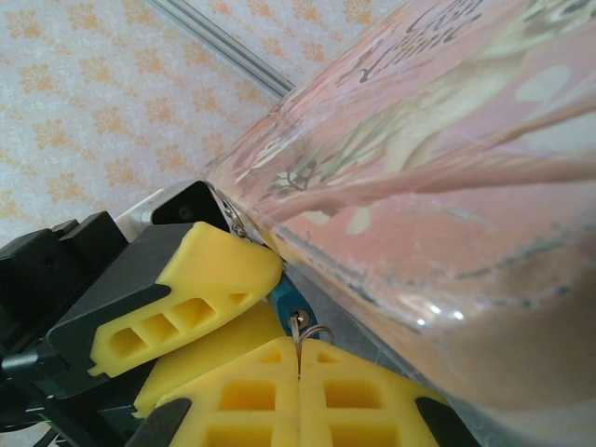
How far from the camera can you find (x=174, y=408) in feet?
0.20

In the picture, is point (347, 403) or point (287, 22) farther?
point (287, 22)

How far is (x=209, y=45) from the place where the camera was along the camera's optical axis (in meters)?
0.74

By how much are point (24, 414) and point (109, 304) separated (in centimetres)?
6.6

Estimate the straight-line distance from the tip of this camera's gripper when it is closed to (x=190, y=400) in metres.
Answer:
0.04

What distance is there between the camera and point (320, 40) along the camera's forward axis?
0.63 meters

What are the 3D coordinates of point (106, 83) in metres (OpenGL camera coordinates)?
(-0.360, 0.253, -0.665)

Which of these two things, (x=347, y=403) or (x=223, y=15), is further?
(x=223, y=15)

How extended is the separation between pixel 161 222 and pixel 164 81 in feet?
2.03

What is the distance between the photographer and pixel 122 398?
0.12 m

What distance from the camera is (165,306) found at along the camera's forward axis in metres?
0.11

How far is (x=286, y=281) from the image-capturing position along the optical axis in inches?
4.87

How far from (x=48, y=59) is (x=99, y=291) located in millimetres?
703

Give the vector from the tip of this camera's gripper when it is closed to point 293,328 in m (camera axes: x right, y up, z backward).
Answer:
(-0.003, 0.001, -0.021)

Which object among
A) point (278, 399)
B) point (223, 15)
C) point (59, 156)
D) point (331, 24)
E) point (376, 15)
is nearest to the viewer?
point (278, 399)

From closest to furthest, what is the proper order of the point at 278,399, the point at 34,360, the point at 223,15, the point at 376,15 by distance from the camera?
the point at 278,399
the point at 34,360
the point at 376,15
the point at 223,15

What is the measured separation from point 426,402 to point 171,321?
0.254ft

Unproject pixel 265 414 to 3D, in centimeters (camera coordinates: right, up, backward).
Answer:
(-0.6, -3.2, -6.0)

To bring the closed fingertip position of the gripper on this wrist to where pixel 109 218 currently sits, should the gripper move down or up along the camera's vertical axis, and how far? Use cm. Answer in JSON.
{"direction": "up", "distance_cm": 3.6}

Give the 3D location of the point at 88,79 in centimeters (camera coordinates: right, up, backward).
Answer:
(-38.7, 25.5, -65.2)

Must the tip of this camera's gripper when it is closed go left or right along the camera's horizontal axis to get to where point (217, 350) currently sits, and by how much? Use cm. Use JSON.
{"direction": "left", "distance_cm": 2.8}

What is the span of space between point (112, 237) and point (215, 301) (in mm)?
77

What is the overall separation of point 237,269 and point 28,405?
3.44 inches

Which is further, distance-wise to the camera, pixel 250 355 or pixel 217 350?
pixel 217 350

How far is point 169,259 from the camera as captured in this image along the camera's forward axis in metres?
0.12

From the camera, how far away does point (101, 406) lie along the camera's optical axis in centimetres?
12.4

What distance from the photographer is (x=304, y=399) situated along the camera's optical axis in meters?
0.06
